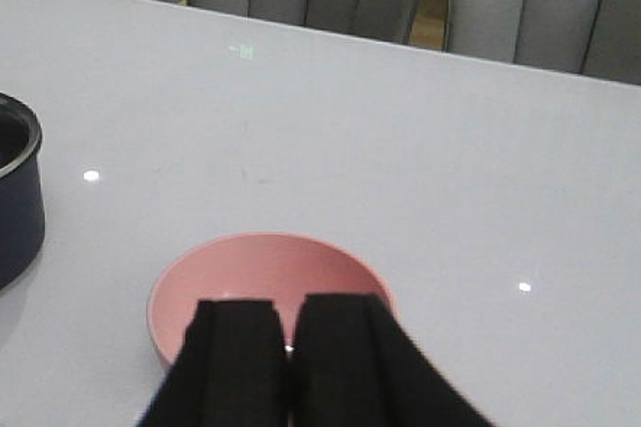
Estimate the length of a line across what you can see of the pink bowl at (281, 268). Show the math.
True span ≈ 13.0 cm
Opposite edges: (148, 307), (373, 272)
Span in pixels = √((373 - 148)² + (307 - 272)²) = 228 px
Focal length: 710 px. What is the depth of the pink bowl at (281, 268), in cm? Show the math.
Depth = focal length × true span / span in pixels = 710 × 13.0 / 228 = 40.5 cm
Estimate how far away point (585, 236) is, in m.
0.559
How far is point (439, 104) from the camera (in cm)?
75.8
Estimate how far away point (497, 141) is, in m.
0.691
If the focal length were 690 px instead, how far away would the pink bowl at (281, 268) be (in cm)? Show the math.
Depth = focal length × true span / span in pixels = 690 × 13.0 / 228 = 39.3 cm
